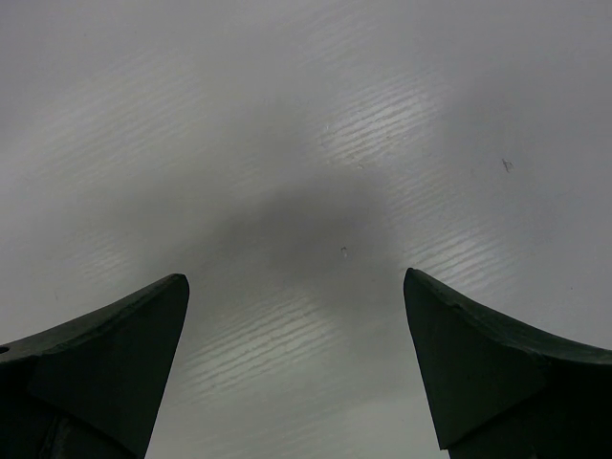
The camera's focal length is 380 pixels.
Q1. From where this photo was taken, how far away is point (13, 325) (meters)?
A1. 0.217 m

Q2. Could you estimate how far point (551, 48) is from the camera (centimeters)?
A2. 17.7 cm

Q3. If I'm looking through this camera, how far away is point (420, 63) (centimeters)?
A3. 18.2 cm

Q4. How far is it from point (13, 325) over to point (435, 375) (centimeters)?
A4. 23.3 cm

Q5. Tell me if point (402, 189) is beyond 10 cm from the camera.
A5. yes

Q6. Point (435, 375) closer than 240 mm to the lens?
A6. yes

